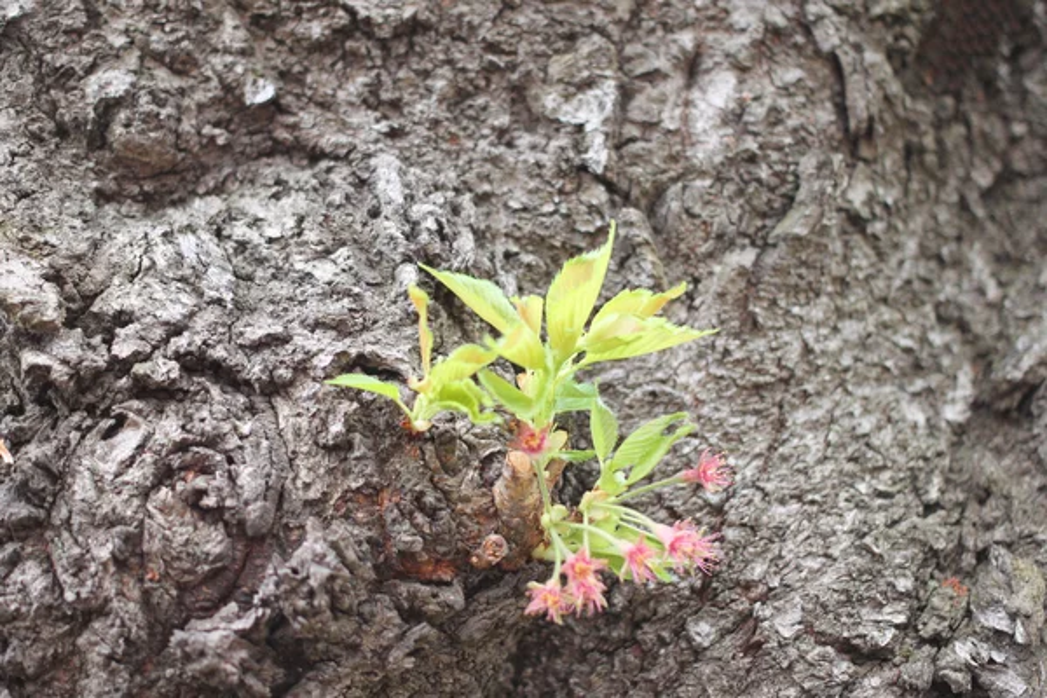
| the green sprout width across | 10.9 centimetres. |
| object length the pink flower at (585, 581) | 1.9 centimetres. |
| physical length of the yellow-green leaf at (574, 297) | 4.4 centimetres. |
